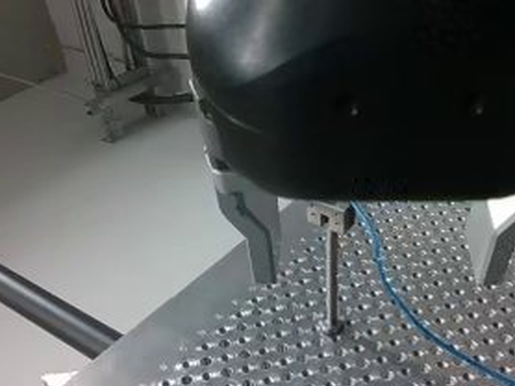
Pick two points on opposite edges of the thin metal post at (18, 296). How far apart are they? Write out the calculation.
Real size ≈ 2.8 cm
Edges: (12, 308), (28, 281)
Size in the image = √((28 − 12)² + (308 − 281)²) = 31 px
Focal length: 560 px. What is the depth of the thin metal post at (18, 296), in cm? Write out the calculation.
Distance from the camera = focal length × real size ÷ size in the image = 560 × 2.8 ÷ 31 = 50.6 cm
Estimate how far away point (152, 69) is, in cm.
215.9
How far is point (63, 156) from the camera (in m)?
2.05
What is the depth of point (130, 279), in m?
1.53
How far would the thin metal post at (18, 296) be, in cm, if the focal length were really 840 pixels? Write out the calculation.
Distance from the camera = focal length × real size ÷ size in the image = 840 × 2.8 ÷ 31 = 75.9 cm
